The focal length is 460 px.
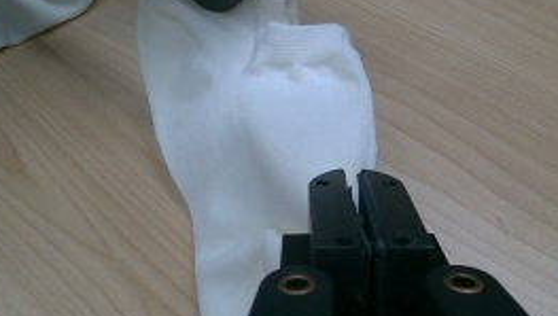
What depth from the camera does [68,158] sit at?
0.19 metres

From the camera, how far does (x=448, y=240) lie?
0.16m

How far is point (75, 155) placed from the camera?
7.46 inches

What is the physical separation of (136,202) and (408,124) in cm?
11.5

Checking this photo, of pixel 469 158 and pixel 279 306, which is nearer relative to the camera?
pixel 279 306

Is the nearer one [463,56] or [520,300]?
[520,300]

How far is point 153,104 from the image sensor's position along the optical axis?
0.18 metres

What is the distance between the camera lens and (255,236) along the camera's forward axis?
14.0 cm

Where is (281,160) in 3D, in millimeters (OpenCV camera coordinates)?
(1, 1, 129)

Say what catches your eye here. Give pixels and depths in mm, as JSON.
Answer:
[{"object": "sock", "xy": [259, 121], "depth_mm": 140}]

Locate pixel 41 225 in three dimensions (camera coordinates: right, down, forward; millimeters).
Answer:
(-85, 25, 171)

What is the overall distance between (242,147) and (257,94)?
0.02 metres

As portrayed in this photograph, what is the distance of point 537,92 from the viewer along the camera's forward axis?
207 millimetres

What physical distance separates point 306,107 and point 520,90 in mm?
128

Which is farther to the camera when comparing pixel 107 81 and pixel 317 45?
pixel 107 81

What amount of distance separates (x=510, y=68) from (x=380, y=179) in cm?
15.5

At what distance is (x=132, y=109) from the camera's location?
203 millimetres

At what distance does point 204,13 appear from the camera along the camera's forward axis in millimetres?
174
